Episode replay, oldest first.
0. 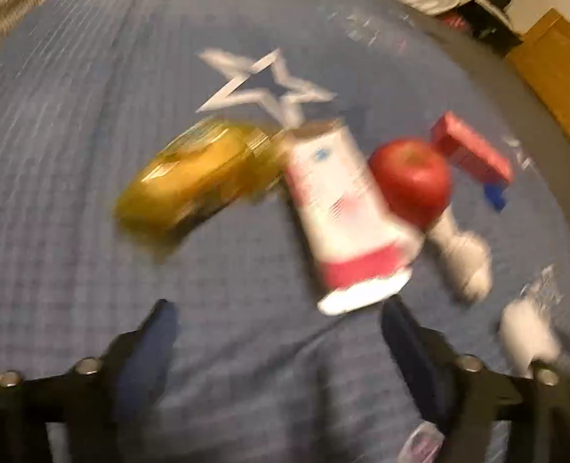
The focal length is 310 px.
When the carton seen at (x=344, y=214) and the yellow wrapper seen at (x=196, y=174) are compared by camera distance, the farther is the carton.
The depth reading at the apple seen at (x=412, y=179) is 0.197 meters.
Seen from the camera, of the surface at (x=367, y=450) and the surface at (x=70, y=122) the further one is the surface at (x=70, y=122).
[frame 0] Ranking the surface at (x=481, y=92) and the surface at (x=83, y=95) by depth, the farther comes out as the surface at (x=481, y=92).
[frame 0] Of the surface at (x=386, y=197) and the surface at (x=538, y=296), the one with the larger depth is the surface at (x=538, y=296).
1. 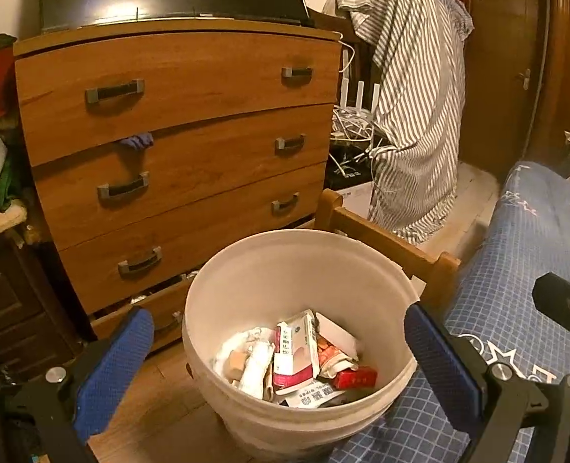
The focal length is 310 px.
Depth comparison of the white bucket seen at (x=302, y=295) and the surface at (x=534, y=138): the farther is the surface at (x=534, y=138).
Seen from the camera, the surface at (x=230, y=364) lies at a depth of 0.338 meters.
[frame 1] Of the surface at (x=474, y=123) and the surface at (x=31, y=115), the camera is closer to the surface at (x=31, y=115).
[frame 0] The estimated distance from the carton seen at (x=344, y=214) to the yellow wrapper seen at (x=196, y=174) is 0.086 meters.
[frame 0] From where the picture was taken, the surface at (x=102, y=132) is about 0.176 meters away.
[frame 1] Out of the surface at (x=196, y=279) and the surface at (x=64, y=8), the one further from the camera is the surface at (x=64, y=8).
